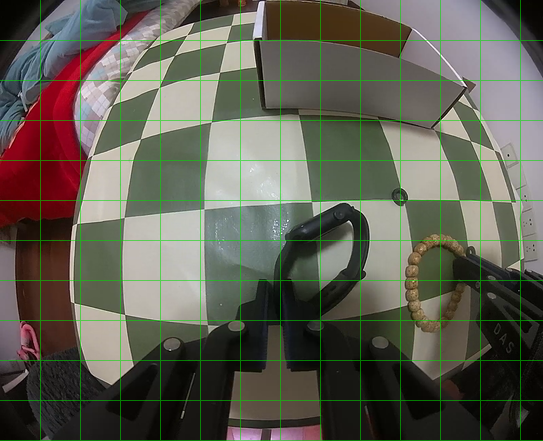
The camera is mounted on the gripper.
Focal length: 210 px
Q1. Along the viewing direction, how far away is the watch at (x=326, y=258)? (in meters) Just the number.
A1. 0.133

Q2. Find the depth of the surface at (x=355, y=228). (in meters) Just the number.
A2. 0.126

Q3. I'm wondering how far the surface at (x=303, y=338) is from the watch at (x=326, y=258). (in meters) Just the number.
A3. 0.071

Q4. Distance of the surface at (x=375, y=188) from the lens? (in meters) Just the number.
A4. 0.142

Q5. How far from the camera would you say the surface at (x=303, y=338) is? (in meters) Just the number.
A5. 0.070

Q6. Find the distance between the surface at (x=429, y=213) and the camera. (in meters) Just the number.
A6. 0.137

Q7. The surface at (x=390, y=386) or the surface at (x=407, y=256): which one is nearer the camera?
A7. surface at (x=390, y=386)

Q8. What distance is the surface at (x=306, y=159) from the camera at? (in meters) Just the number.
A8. 0.147

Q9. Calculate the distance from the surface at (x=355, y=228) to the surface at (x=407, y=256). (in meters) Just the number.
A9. 0.052

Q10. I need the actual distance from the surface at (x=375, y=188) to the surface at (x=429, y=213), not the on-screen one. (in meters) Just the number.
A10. 0.056

